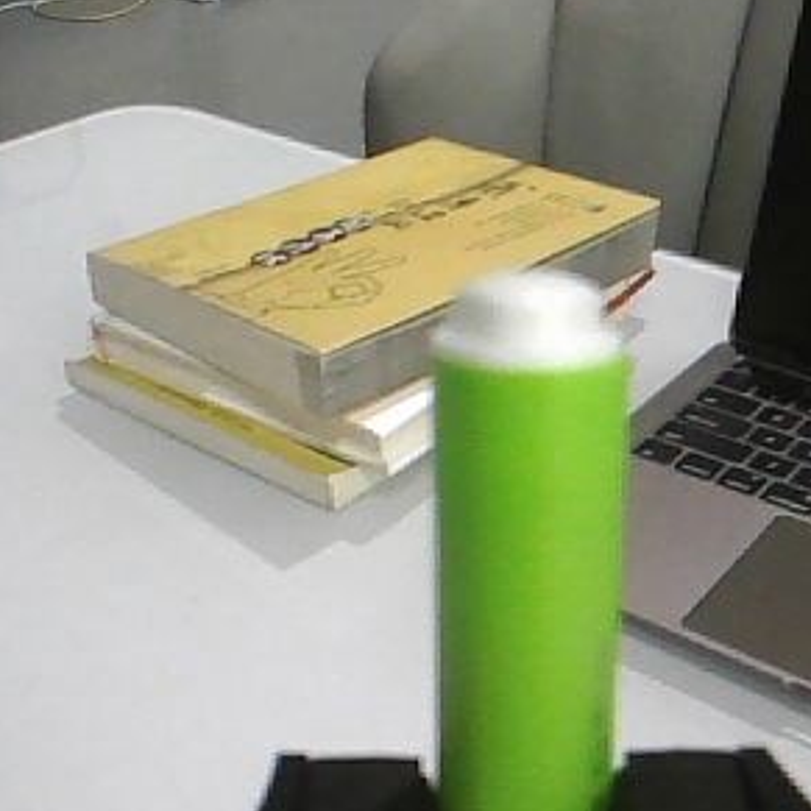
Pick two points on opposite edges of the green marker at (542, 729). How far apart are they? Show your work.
Actual span ≈ 1.3 cm
Edge pixels: (441, 731), (611, 729)
Span in pixels = √((611 - 441)² + (731 - 729)²) = 170 px
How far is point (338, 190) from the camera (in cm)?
64.1
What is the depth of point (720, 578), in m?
0.493
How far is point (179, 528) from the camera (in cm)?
51.8
